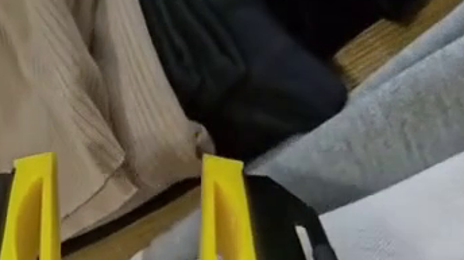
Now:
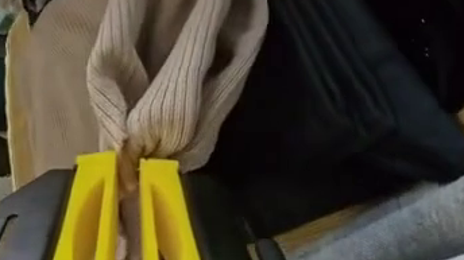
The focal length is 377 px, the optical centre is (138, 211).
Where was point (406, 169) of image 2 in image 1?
[268, 120]
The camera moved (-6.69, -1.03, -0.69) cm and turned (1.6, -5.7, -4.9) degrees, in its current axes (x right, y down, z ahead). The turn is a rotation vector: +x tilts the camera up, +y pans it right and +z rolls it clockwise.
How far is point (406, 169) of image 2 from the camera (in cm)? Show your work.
Match in image 1: (268, 120)
Lens distortion: too large to triangulate
Estimated depth ≈ 18.8 cm
